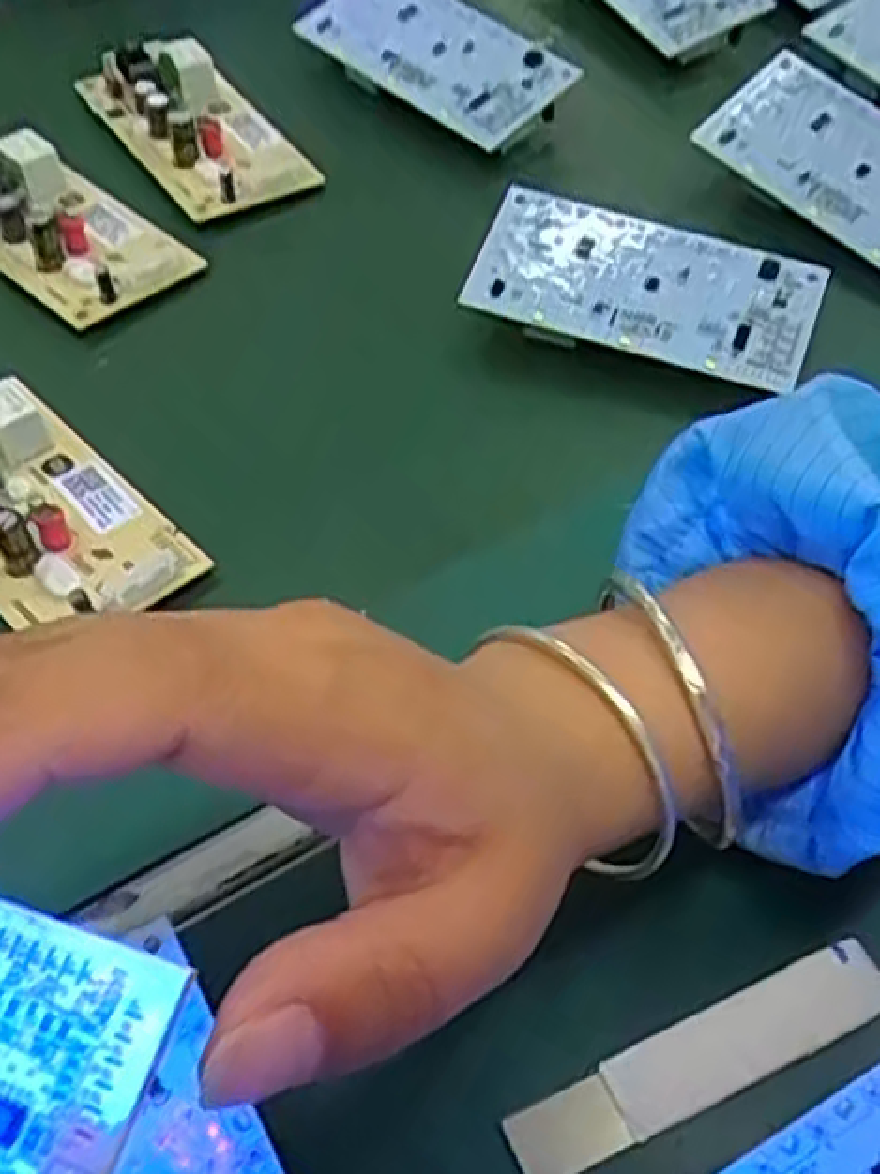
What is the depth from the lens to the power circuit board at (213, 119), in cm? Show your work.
Opposite edges: (117, 45), (267, 206)
Real size parallel to the image plane ~ 8.6 cm
Size in the image = sqrt((267 - 117)**2 + (206 - 45)**2) = 220 px
Focal length ~ 1140 px
Depth = focal length * real size / size in the image = 1140 * 8.6 / 220 = 44.6 cm
